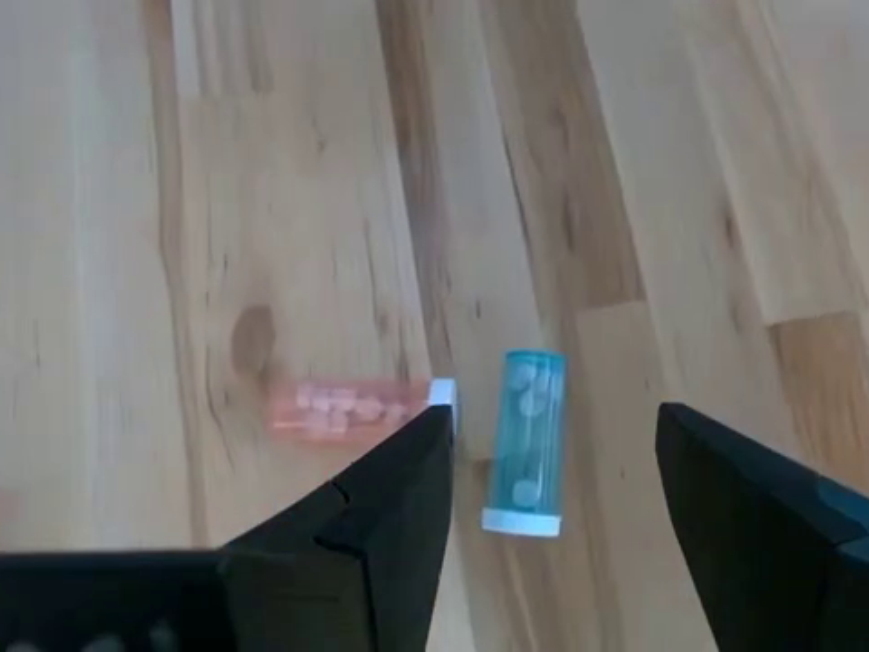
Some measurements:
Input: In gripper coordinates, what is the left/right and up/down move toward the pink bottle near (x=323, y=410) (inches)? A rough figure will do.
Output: left by 3 / down by 2
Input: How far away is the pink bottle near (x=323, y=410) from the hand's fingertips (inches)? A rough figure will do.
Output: 5
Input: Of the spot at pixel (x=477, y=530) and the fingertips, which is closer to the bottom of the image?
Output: the spot at pixel (x=477, y=530)
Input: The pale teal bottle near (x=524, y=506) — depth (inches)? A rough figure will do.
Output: 8
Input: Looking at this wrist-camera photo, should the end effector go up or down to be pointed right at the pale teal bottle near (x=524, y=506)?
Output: down
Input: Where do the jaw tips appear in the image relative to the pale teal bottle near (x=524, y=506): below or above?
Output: above
